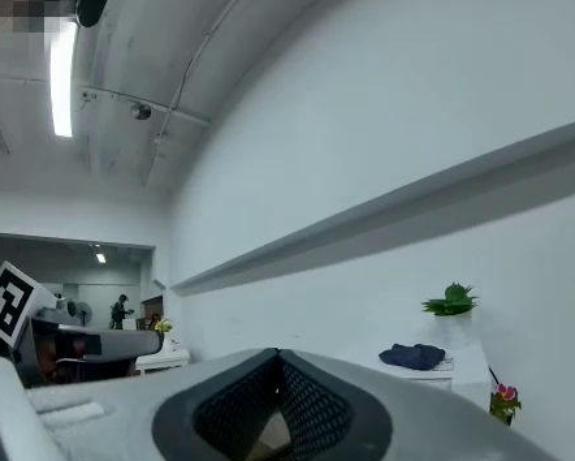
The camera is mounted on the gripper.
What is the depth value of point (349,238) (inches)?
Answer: 33.1 inches
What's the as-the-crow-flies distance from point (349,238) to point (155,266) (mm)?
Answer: 3006 millimeters
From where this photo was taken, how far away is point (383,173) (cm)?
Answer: 61.2 centimeters
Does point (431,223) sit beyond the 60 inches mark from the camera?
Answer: No
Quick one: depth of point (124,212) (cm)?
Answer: 261.5 centimeters
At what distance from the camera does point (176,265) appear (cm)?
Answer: 235.6 centimeters
